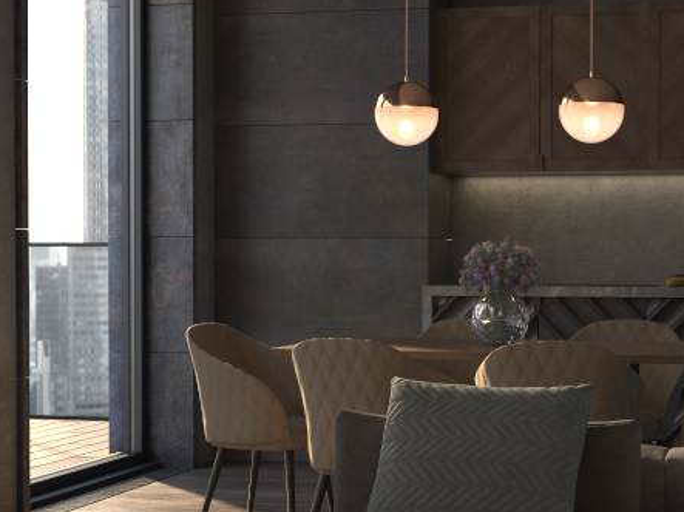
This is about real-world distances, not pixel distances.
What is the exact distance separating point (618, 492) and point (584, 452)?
0.42 feet

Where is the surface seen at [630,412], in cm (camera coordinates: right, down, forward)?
(91, 50, 424)

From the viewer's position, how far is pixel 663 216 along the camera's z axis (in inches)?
283

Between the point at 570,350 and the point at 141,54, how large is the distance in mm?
3801

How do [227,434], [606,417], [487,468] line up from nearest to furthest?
[487,468]
[606,417]
[227,434]

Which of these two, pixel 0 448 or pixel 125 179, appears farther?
pixel 125 179

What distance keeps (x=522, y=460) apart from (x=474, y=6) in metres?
4.78

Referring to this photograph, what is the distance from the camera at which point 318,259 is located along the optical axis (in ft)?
24.0

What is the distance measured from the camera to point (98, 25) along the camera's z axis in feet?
22.6

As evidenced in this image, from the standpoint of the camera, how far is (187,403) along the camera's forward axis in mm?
7194

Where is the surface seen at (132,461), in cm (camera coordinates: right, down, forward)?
(-106, 105, 710)

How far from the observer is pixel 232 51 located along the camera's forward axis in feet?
24.5

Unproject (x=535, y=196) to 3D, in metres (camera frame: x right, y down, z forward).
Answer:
(1.06, -0.33, 7.43)

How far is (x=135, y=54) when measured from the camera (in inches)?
285

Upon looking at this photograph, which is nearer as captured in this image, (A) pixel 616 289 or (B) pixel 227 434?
(B) pixel 227 434

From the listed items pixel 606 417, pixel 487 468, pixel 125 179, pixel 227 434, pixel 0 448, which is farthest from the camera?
pixel 125 179

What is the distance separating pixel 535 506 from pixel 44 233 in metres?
3.83

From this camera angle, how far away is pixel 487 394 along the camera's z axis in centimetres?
332

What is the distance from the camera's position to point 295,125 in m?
7.36

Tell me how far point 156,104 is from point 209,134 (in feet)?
1.14

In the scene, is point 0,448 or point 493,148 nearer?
point 0,448

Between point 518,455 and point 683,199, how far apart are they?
4.31m

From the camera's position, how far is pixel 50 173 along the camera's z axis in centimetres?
647
